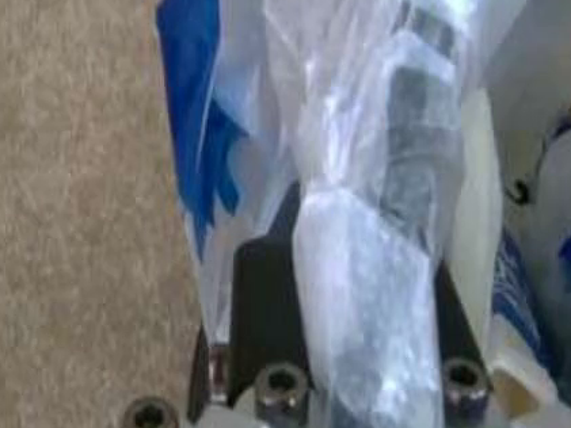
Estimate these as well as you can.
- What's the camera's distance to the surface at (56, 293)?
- 15.3 inches.
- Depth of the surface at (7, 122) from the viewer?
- 16.1 inches.
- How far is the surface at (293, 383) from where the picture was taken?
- 3.9 inches.
